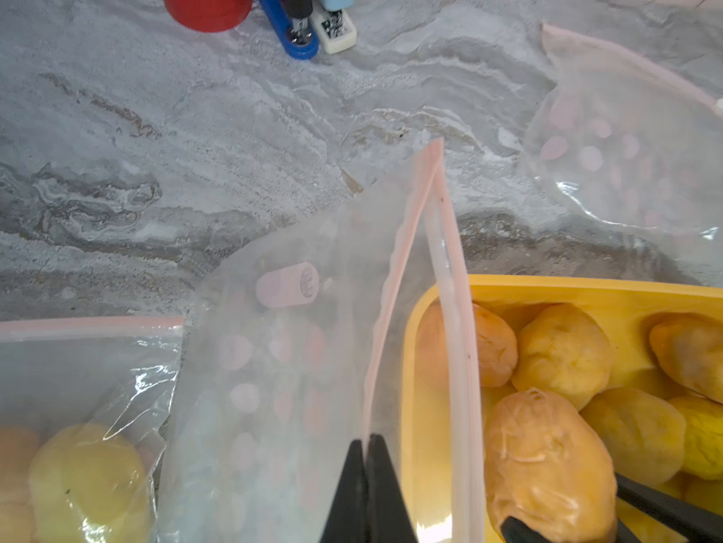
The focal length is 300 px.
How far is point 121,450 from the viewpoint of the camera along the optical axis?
203 millimetres

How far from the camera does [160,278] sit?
0.865 feet

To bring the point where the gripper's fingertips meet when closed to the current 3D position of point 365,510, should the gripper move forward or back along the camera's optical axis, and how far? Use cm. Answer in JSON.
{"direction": "back", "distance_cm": 2.7}

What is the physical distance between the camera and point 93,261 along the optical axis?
26.1 centimetres

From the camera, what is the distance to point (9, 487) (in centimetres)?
18.6

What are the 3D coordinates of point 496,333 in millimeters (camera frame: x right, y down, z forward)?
(104, 45, 231)

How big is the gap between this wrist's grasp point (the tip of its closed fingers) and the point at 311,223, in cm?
22.0

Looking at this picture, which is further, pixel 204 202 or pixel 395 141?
pixel 395 141

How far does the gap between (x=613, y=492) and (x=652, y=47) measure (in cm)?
51.3

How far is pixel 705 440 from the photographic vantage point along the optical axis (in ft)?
0.769

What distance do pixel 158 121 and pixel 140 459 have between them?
0.273 metres

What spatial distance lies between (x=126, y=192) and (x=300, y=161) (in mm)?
156

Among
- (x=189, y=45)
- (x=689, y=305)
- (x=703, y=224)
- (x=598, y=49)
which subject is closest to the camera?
(x=689, y=305)

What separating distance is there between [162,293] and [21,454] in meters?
0.125

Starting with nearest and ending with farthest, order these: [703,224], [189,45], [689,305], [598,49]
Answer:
1. [689,305]
2. [189,45]
3. [703,224]
4. [598,49]

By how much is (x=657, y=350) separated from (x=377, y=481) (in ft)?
1.129

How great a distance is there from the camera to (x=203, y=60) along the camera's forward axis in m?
0.313

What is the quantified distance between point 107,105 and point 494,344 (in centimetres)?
39.7

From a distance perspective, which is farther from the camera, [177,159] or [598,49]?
[598,49]

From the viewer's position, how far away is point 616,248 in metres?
0.322

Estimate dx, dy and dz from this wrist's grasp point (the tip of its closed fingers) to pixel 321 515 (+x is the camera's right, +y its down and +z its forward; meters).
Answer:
(-0.032, 0.120, 0.131)

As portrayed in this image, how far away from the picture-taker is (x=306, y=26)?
0.312 meters

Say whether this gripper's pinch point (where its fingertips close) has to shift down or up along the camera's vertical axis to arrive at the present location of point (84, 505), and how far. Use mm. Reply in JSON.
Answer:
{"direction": "down", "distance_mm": 76}

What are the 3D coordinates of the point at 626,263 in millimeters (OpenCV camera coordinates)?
(283, -8, 319)

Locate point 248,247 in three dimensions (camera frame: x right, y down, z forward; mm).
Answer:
(-102, -20, 277)

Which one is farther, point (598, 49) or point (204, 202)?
point (598, 49)

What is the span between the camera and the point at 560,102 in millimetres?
343
